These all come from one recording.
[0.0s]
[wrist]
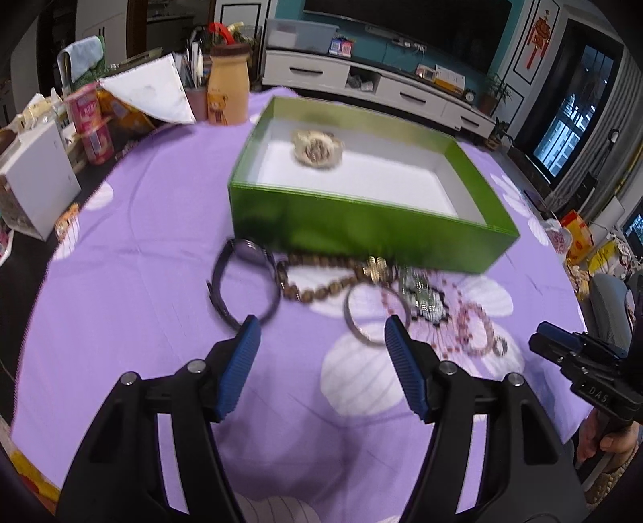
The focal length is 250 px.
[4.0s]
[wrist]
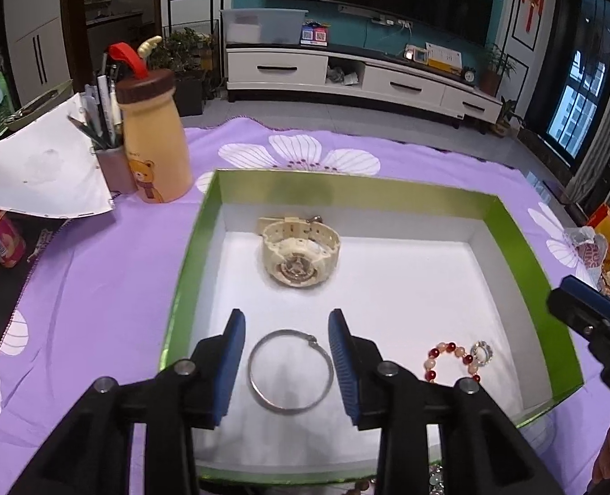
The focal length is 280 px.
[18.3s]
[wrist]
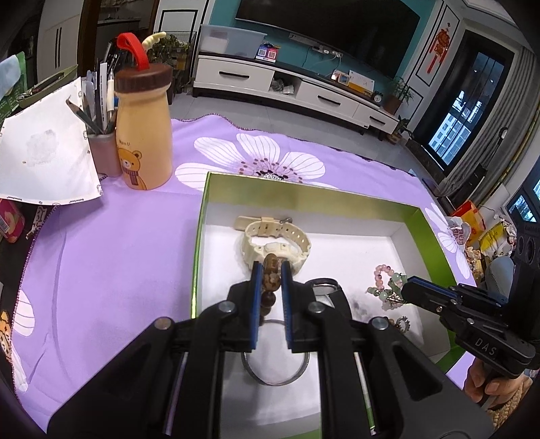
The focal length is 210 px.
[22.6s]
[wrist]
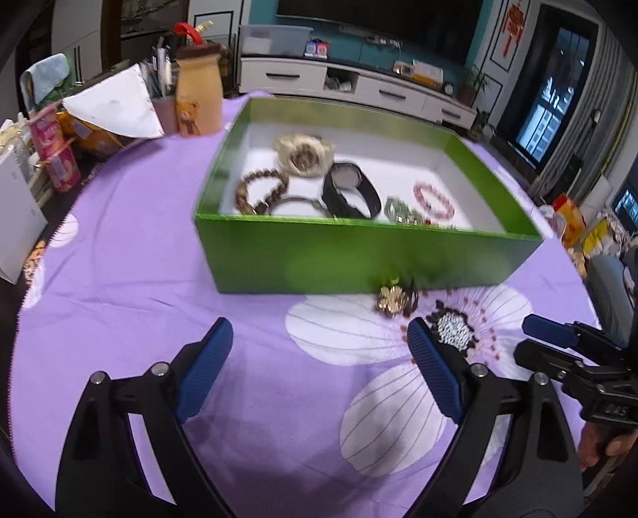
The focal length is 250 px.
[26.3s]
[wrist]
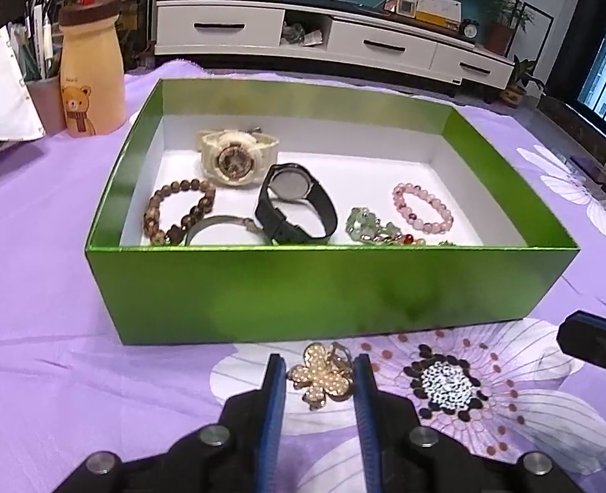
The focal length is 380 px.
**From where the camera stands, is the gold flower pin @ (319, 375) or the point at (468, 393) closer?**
the gold flower pin @ (319, 375)

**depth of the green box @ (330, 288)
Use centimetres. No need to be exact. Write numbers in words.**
eighteen centimetres

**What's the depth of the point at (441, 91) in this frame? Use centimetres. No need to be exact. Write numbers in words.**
two hundred one centimetres

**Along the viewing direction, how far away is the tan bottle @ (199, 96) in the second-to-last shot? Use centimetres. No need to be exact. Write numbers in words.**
twenty-five centimetres

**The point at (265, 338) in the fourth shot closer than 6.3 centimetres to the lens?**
no

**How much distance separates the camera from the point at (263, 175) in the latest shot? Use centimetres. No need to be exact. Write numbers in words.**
thirty centimetres

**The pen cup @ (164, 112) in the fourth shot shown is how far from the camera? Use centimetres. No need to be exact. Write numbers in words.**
twenty-six centimetres

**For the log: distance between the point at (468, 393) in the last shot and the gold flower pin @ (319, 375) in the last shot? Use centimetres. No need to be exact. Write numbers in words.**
thirteen centimetres

